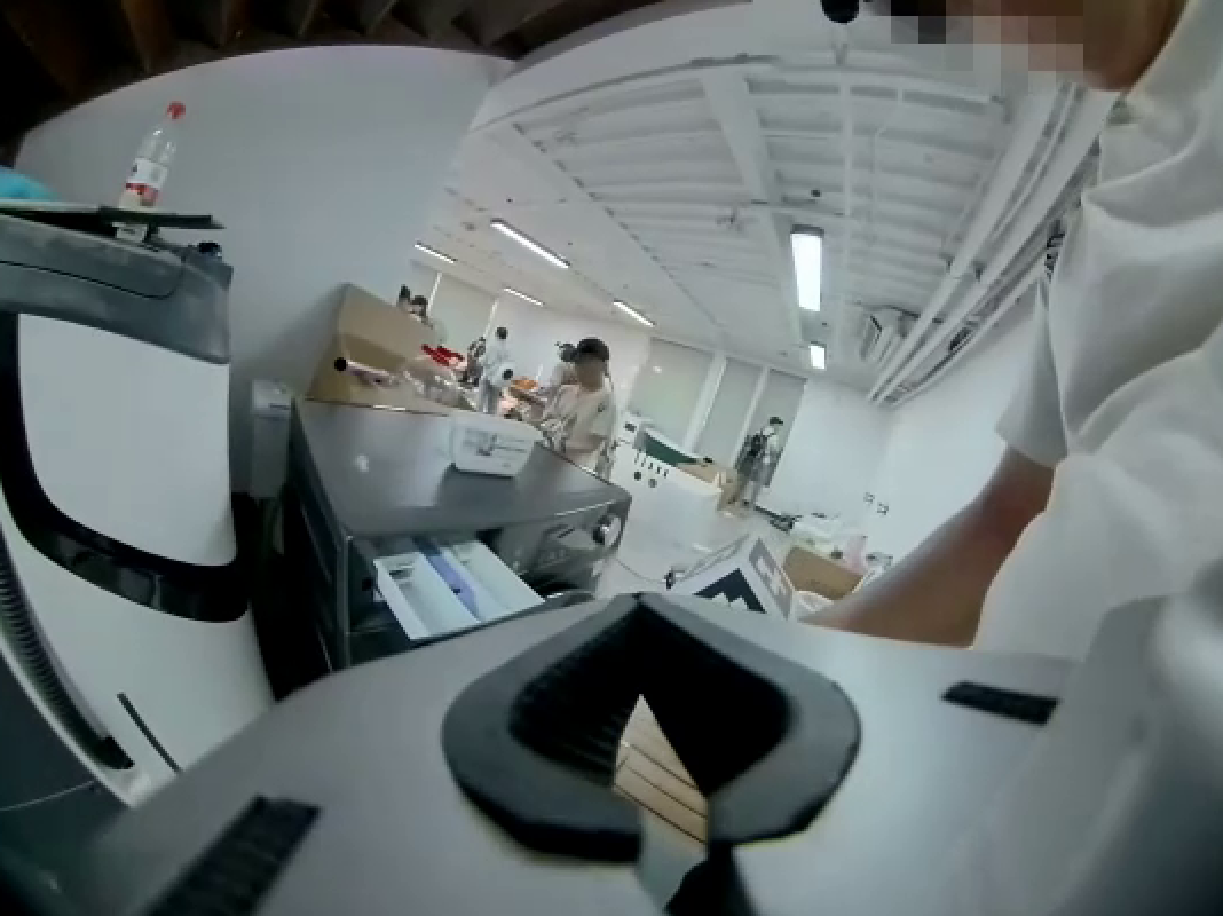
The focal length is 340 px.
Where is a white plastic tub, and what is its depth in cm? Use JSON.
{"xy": [495, 447], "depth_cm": 58.7}
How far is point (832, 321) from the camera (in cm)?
338.8
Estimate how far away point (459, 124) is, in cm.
126.4
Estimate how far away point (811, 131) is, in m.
1.301
